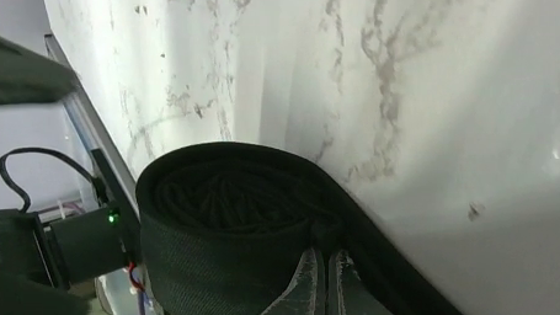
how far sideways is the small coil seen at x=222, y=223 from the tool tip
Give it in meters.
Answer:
Left: 0.032 meters
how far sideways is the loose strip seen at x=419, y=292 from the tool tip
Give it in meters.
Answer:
Right: 0.024 meters
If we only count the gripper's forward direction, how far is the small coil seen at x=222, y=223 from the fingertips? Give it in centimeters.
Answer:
0.6 centimeters
